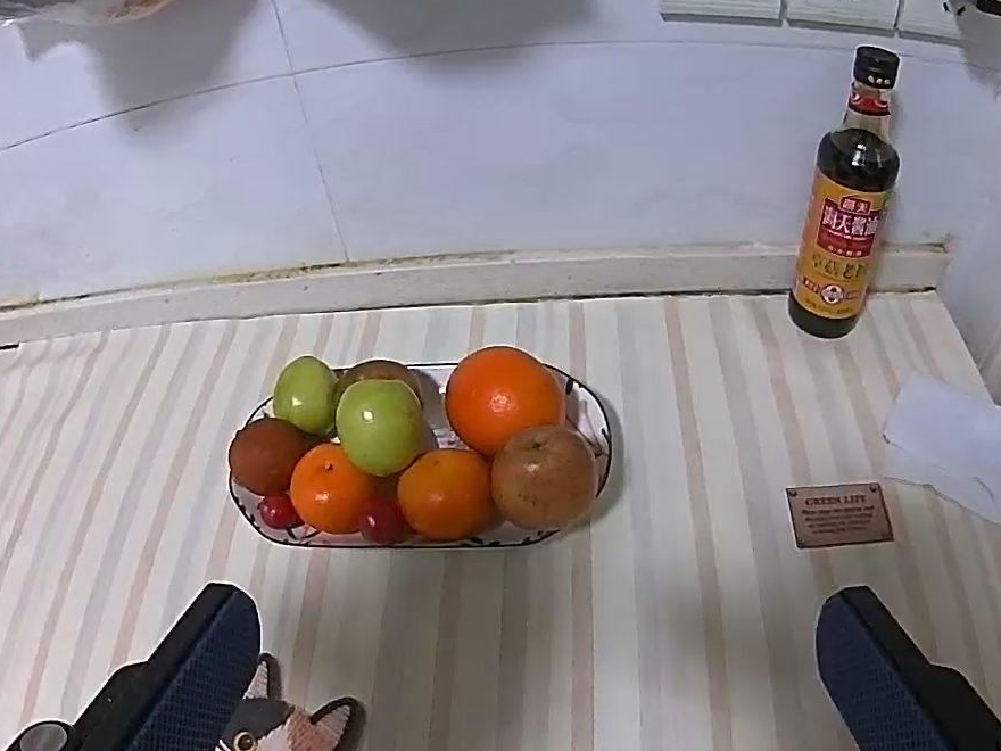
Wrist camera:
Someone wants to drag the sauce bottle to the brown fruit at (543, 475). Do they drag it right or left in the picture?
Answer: Left.
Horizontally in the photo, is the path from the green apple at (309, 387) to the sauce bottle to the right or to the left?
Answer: Right.
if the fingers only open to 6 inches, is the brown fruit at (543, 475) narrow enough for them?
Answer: Yes.
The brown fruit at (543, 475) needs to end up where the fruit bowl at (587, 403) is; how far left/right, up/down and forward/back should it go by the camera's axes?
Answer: Right by 1.3 inches / up by 1.5 inches / forward by 4.1 inches.
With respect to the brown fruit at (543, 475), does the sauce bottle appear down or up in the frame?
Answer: Up.
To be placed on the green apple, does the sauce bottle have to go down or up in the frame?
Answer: Down.
